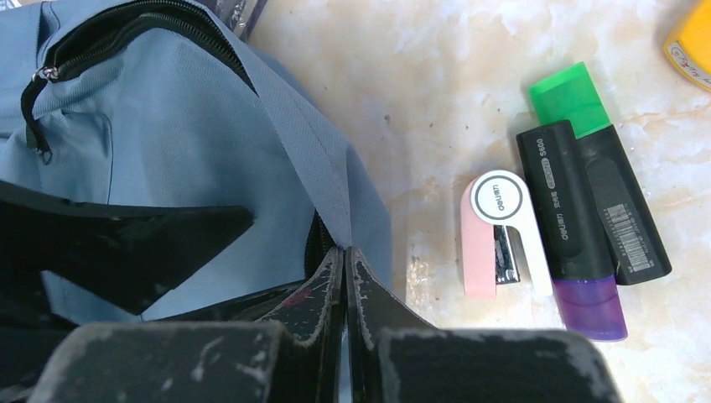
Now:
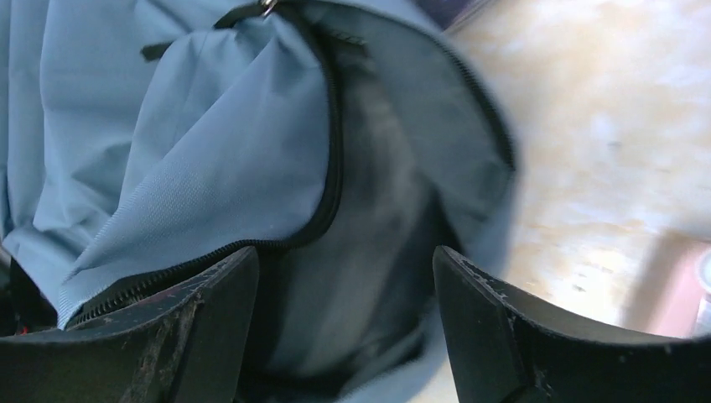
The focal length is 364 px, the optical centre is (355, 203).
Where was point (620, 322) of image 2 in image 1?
[456, 275]
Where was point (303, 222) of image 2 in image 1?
hidden
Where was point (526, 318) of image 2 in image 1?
on the gripper
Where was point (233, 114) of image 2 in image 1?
hidden
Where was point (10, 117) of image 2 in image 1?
out of view
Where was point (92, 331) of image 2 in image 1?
on the gripper
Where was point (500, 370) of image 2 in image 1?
on the gripper
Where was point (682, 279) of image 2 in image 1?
[465, 219]
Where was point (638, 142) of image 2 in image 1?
[403, 108]
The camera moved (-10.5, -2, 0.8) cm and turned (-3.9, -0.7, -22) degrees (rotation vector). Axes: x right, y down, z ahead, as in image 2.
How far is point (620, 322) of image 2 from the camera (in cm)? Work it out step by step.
Same point in image 1: (456, 275)
Lens distortion: small
Without the rotation = (456, 275) rotated by (3.9, 0.7, 22) degrees = (430, 283)
Parallax in x = 430 - 620 = -190 px
Pixels from centre = 430 - 355 = 75 px
Depth = (focal length * move right - pixels from centre * move ahead) / parallax = (364 * (-10.5) - 75 * 0.8) / (-190) = (-3822 - 60) / (-190) = -3882 / (-190) = 20.4 cm
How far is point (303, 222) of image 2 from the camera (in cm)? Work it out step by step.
Same point in image 1: hidden, so can't triangulate
Estimated depth ~ 21.4 cm
